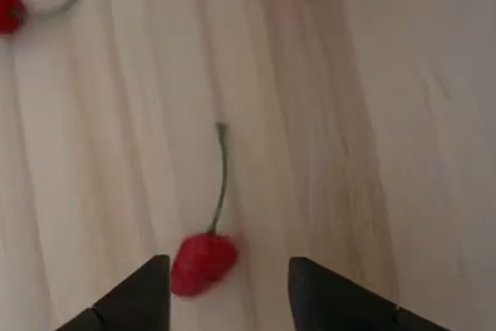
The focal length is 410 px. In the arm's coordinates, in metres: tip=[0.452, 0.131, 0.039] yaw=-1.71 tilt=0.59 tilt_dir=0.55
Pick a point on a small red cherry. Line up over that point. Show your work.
Small red cherry: pixel (201, 264)
Where the gripper would land: (269, 268)
Error right in the picture ≈ -0.021 m
Error up in the picture ≈ 0.001 m
Picture right, in the arm's axes = (cos(yaw), sin(yaw)) = (cos(-1.71), sin(-1.71)) = (-0.139, -0.990)
Picture up, in the arm's axes = (-sin(yaw), cos(yaw)) = (0.990, -0.139)
Move = error right · picture right + error up · picture up = -0.021 · (-0.139, -0.990) + 0.001 · (0.990, -0.139) = (0.004, 0.021) m
Goal = tip + move = (0.452, 0.131) + (0.004, 0.021) = (0.456, 0.152) m
Length of the move = √(0.004² + 0.021²) = 0.021 m
Lined up already (within 0.02 m)? 0.021 ≥ 0.02, so no
